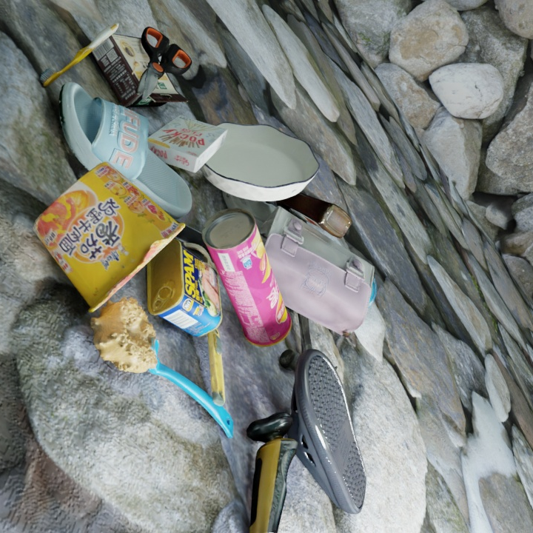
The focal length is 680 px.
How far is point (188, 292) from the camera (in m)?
0.832
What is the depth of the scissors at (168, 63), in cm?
101.0
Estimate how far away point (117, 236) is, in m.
0.668
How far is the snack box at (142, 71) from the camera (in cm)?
103.8
